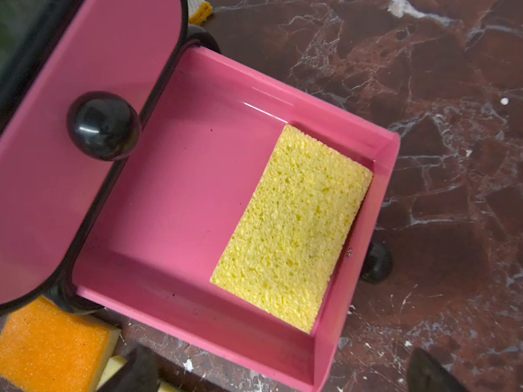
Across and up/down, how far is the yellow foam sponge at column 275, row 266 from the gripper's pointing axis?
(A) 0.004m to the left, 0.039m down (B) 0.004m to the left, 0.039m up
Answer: (A) 0.004m to the left, 0.039m down
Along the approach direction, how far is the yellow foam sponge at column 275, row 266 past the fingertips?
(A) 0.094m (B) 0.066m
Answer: (A) 0.094m
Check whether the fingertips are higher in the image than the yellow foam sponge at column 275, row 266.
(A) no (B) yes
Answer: (A) no
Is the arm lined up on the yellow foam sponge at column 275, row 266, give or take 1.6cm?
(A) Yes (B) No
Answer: (B) No
